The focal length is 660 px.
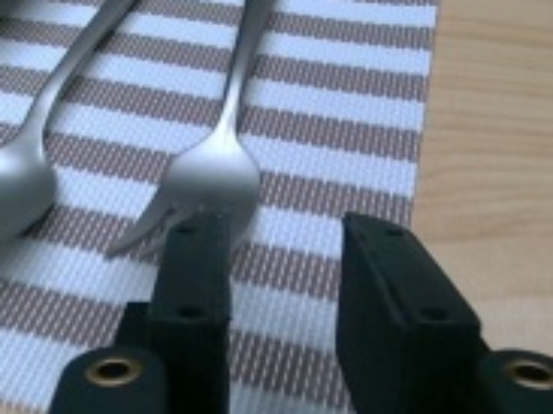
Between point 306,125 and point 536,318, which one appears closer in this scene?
point 536,318

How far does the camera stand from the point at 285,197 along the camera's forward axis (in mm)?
156

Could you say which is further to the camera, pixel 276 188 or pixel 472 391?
pixel 276 188

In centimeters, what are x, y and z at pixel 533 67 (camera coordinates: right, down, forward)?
(7.2, -3.9, 19.2)

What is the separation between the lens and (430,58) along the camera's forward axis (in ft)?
0.632

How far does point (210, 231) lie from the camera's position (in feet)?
0.305

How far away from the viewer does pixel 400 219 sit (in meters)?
0.153

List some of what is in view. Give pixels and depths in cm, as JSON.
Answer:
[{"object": "striped woven placemat", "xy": [346, 58], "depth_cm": 19.1}, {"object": "silver metal fork", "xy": [234, 116], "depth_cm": 17.1}]

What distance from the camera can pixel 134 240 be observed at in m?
0.145

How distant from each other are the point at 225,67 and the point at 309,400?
101 millimetres

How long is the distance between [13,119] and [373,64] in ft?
0.329

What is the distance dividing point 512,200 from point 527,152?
0.018 meters

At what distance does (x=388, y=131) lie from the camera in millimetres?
172

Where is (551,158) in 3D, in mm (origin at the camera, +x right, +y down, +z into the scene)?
(68, -12, 168)

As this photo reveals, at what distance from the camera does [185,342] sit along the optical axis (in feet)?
0.233

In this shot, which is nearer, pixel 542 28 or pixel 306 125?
pixel 306 125

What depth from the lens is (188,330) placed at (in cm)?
7.0

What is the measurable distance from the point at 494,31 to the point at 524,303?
0.097 metres
